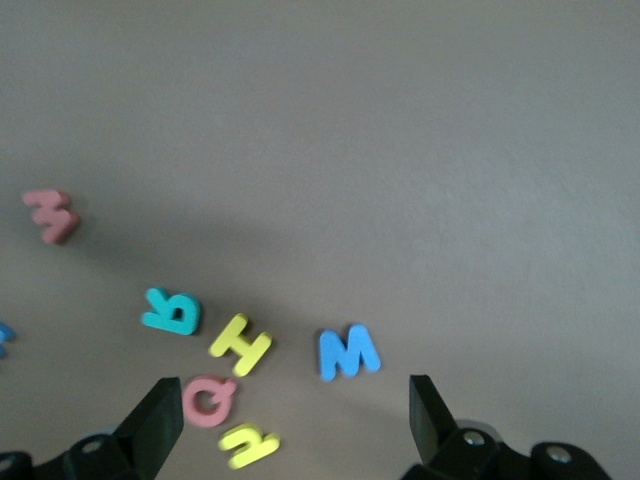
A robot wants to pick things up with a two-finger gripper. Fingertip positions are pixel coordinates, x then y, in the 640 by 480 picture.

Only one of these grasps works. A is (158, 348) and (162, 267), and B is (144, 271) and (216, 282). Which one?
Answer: A

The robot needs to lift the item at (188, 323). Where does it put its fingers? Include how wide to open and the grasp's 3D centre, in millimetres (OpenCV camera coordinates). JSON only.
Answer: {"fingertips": [[169, 344], [180, 275]], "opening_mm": 48, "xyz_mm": [-99, 46, 261]}

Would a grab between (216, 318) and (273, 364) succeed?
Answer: Yes

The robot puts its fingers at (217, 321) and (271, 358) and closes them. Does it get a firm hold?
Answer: Yes

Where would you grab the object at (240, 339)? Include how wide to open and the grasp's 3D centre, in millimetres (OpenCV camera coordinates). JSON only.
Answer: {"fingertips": [[221, 312], [266, 370]], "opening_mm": 49, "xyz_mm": [-52, 67, 260]}

